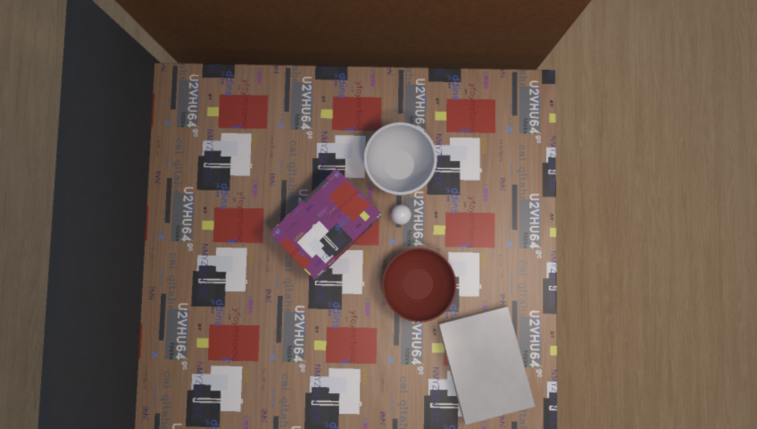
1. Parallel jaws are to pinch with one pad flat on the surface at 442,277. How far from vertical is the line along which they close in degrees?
40
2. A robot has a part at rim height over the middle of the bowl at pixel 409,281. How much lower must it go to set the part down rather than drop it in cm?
4.4
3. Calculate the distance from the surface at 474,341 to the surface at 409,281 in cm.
17.2
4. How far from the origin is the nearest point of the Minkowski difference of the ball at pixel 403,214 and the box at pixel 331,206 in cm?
2.0
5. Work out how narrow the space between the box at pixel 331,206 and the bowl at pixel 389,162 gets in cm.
3.0
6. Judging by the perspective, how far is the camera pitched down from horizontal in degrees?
85
